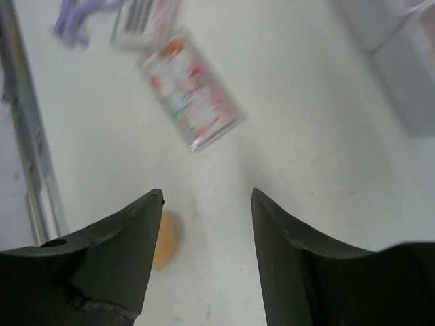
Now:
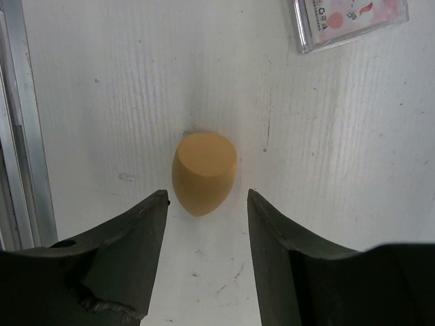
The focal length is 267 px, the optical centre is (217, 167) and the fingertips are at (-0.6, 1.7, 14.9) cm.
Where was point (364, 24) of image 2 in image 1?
[219, 126]
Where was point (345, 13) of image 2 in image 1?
[206, 125]
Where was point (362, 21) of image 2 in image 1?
[217, 125]
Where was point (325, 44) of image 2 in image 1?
[203, 144]
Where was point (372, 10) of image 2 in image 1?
[221, 118]
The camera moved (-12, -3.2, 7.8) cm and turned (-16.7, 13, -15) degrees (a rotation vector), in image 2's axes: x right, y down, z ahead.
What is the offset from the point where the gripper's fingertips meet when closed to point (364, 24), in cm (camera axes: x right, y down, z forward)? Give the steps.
Same point in image 1: (219, 126)
Lens distortion: small
Corrected for the turn = (219, 126) rotated by (16.7, -13, 15) degrees = (178, 33)
Parallax in x = 178 - 364 = -186 px
Pixels from centre = 178 - 217 = -39 px
Depth = (focal length * move right - pixels from centre * move ahead) / parallax = (267 * (-12) - (-39) * 7.8) / (-186) = (-3204 - (-304.2)) / (-186) = -2899.8 / (-186) = 15.6 cm
Right of the camera = (x - centre x) * depth / focal length = (364 - 217) * 15.6 / 267 = 8.6 cm
Down from the camera = (y - centre y) * depth / focal length = (24 - 167) * 15.6 / 267 = -8.4 cm
Offset = (right, down, depth) - fingertips = (8.6, -8.4, 15.6) - (-0.6, 1.7, 14.9) = (9.2, -10.1, 0.7) cm
If I closed now, would that point be between the fingertips? no
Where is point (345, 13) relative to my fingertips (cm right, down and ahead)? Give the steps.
Same point in image 1: (206, 125)
Lens distortion: small
Corrected for the turn = (206, 125) rotated by (16.7, -13, 15) degrees = (164, 26)
Parallax in x = 164 - 345 = -181 px
Pixels from centre = 164 - 217 = -53 px
Depth = (focal length * move right - pixels from centre * move ahead) / parallax = (267 * (-12) - (-53) * 7.8) / (-181) = (-3204 - (-413.4)) / (-181) = -2790.6 / (-181) = 15.4 cm
Right of the camera ≈ 7.5 cm
Down from the camera ≈ -9.0 cm
Offset = (right, down, depth) - fingertips = (7.5, -9.0, 15.4) - (-0.6, 1.7, 14.9) = (8.1, -10.7, 0.5) cm
If I closed now, would that point be between the fingertips? no
